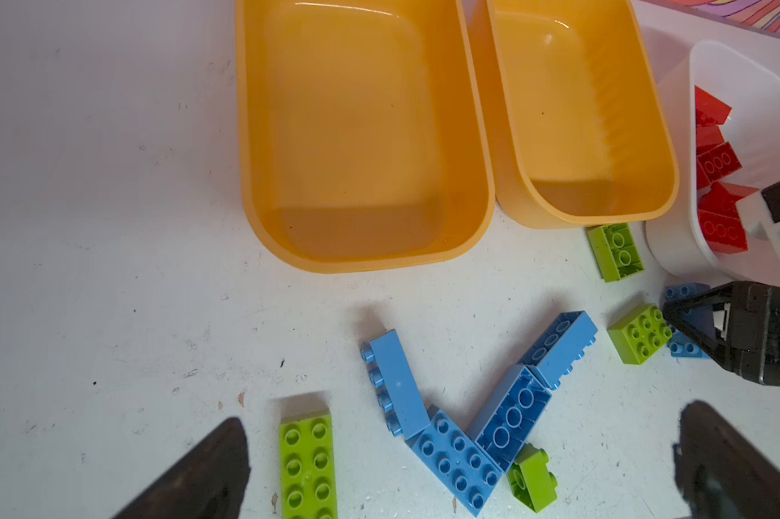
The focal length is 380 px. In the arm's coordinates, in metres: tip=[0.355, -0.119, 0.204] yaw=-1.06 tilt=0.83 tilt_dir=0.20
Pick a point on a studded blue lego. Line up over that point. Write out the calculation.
Studded blue lego: pixel (464, 467)
Going straight down, the gripper lands at: (340, 389)
Error right in the picture: about 0.085 m
Error up in the picture: about -0.048 m
Picture right, in the arm's axes = (cos(yaw), sin(yaw)) = (cos(-1.06), sin(-1.06)) = (0.489, -0.872)
Picture up, in the arm's axes = (-sin(yaw), cos(yaw)) = (0.872, 0.489)
Move = error right * picture right + error up * picture up = 0.085 * (0.489, -0.872) + (-0.048) * (0.872, 0.489) = (0.000, -0.098) m
Target = tip + move = (0.355, -0.119) + (0.000, -0.098) = (0.355, -0.217) m
Length of the move = sqrt(0.000^2 + (-0.098)^2) = 0.098 m
Lined up to begin with (within 0.02 m)? 0.098 >= 0.02, so no
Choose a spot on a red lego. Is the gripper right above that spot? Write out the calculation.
Red lego: pixel (728, 234)
Going straight down, the gripper lands at: (340, 389)
Error right in the picture: about 0.378 m
Error up in the picture: about 0.131 m
Picture right, in the arm's axes = (cos(yaw), sin(yaw)) = (cos(-1.06), sin(-1.06)) = (0.489, -0.872)
Picture up, in the arm's axes = (-sin(yaw), cos(yaw)) = (0.872, 0.489)
Move = error right * picture right + error up * picture up = 0.378 * (0.489, -0.872) + 0.131 * (0.872, 0.489) = (0.299, -0.266) m
Target = tip + move = (0.355, -0.119) + (0.299, -0.266) = (0.654, -0.385) m
Length of the move = sqrt(0.299^2 + (-0.266)^2) = 0.400 m
Lined up (within 0.02 m)? 0.400 >= 0.02, so no
